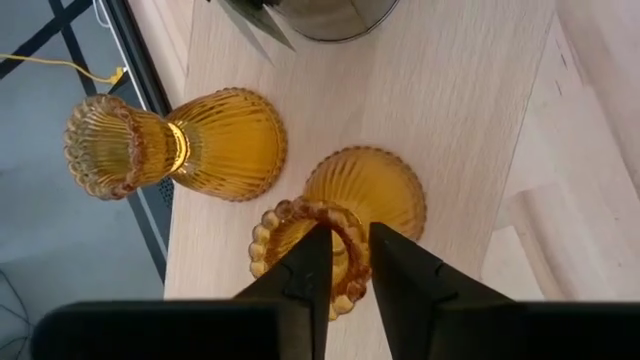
I need to know: is the spot at pixel [143, 288] nearer the camera than the shelf at [470, 150] is? True or false?
False

Using depth, how far is the shelf at [470, 150] from the spot at pixel [310, 241]?
Approximately 112mm

Check whether the distance from the camera to the spot at pixel [180, 34] is below 600mm. True or false?
True

farther from camera: the spot at pixel [310, 241] than the spot at pixel [567, 162]? True or false?
False

How far does the spot at pixel [524, 289] lie from the point of view of this shot?
Approximately 294mm

Estimate how far from the lens the spot at pixel [236, 182] is.
Approximately 178mm

